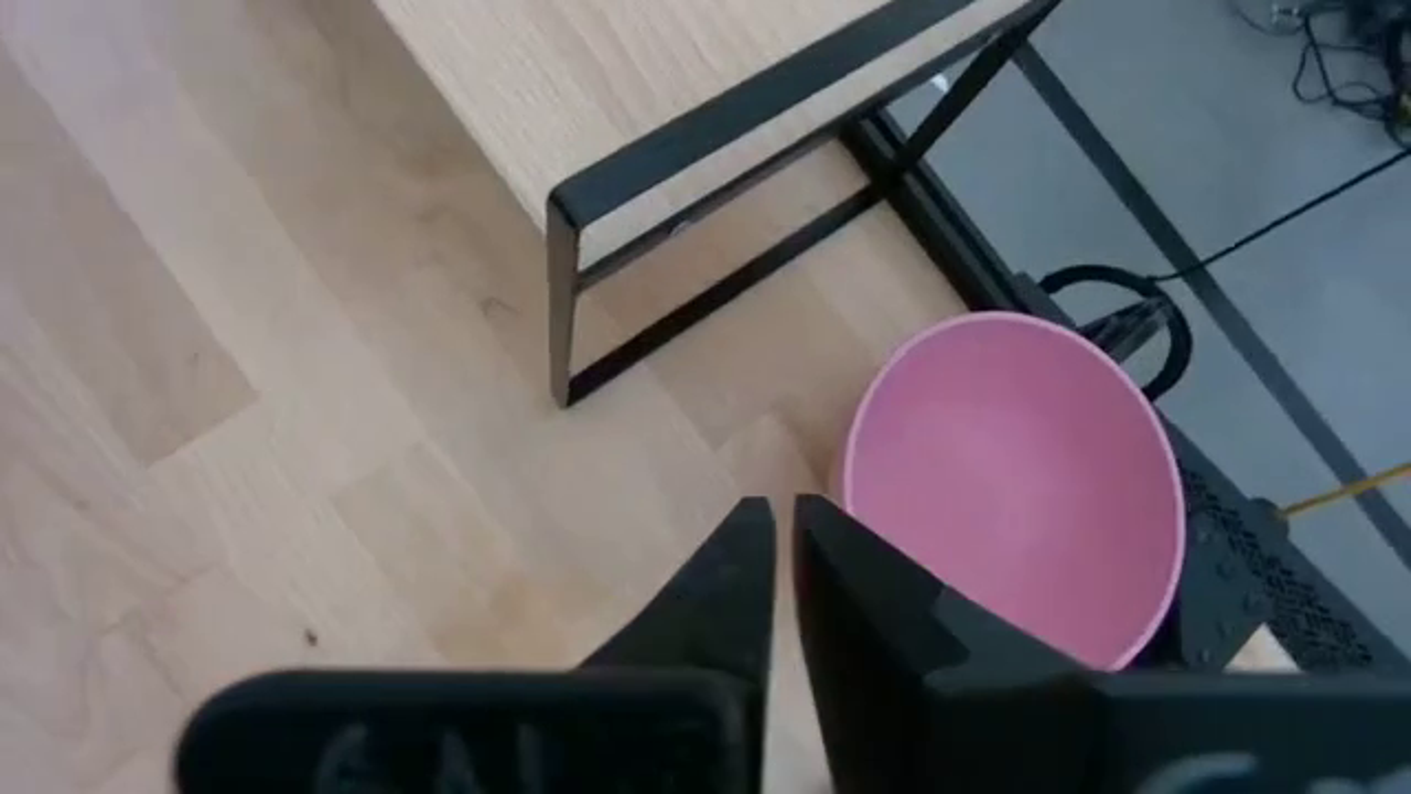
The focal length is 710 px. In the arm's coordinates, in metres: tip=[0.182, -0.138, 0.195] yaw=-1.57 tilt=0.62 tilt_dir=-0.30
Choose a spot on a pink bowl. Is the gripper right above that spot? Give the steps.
Pink bowl: pixel (1010, 477)
Where the gripper would land: (633, 552)
Gap right in the image: about 0.182 m
Gap up in the image: about 0.037 m
Image right, in the arm's axes = (cos(yaw), sin(yaw)) = (cos(-1.57), sin(-1.57)) = (0.001, -1.000)
Image up, in the arm's axes = (-sin(yaw), cos(yaw)) = (1.000, 0.001)
Move = gap right * image right + gap up * image up = 0.182 * (0.001, -1.000) + 0.037 * (1.000, 0.001) = (0.037, -0.182) m
New position = tip + move = (0.182, -0.138) + (0.037, -0.182) = (0.219, -0.320) m
Distance to move = sqrt(0.037^2 + (-0.182)^2) = 0.186 m
Lined up (within 0.02 m)? 0.186 >= 0.02, so no
